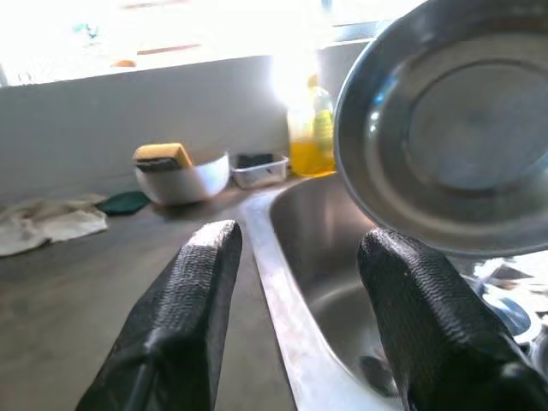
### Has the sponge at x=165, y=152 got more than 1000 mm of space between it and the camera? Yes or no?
no

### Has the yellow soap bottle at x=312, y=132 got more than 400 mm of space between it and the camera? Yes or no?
yes

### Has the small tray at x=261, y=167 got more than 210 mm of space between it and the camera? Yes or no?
yes

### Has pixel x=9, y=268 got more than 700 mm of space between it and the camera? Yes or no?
no

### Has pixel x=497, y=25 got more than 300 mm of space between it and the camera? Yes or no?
no

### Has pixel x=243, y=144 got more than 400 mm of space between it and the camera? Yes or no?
yes

